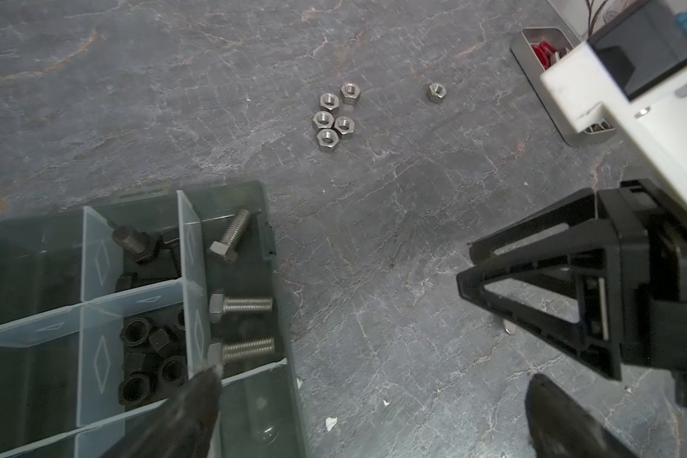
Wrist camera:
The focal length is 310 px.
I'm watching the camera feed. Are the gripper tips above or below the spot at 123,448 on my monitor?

above

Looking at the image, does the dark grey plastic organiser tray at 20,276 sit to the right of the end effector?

no

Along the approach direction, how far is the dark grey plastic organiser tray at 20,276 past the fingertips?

141mm

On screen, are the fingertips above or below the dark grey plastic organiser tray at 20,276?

below

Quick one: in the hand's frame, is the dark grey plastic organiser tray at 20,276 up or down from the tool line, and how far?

67mm down

